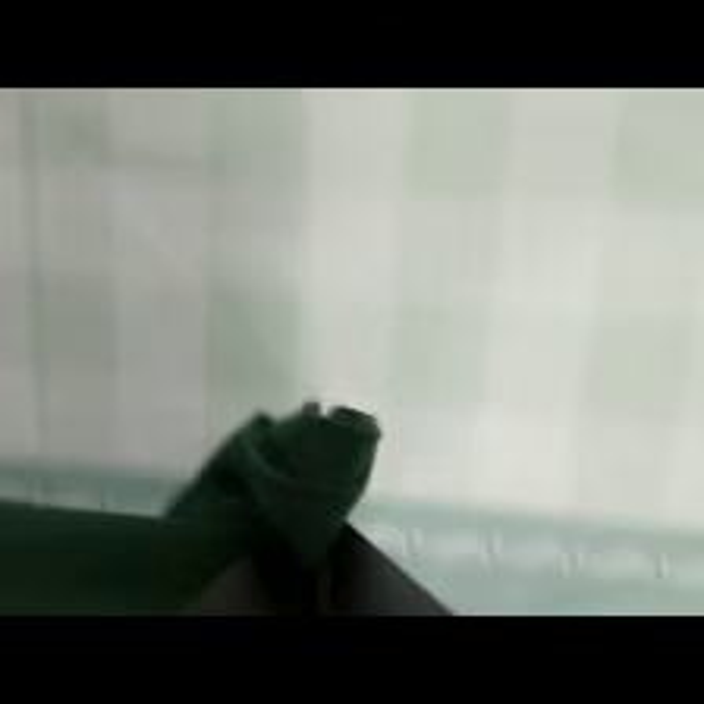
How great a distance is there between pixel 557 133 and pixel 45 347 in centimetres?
23.7

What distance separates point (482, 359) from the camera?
1.024ft

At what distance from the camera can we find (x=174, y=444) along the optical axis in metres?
0.333

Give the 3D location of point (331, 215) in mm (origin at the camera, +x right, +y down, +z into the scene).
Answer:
(11, -74, 303)

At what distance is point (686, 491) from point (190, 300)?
233 mm

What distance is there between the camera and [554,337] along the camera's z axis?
30.7 cm

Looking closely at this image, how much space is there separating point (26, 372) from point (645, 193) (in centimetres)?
27.7

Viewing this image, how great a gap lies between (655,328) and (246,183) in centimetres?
18.2

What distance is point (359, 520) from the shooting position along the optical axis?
1.091 feet

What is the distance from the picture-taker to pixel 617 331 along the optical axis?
305 millimetres

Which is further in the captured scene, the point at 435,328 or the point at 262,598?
the point at 435,328

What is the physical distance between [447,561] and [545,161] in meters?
0.179

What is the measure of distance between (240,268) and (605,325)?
15.7cm

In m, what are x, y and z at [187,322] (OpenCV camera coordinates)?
(-0.052, -0.031, 0.319)

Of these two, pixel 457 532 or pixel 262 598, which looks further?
pixel 457 532

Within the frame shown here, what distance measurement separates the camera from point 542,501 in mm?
323

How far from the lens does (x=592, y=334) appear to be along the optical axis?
0.306 metres

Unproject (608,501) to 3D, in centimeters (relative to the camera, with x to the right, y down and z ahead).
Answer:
(13.5, 4.9, 32.0)

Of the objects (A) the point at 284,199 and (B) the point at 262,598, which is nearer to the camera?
(B) the point at 262,598

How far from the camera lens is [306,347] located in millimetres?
318

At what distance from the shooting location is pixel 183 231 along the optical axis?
0.309m
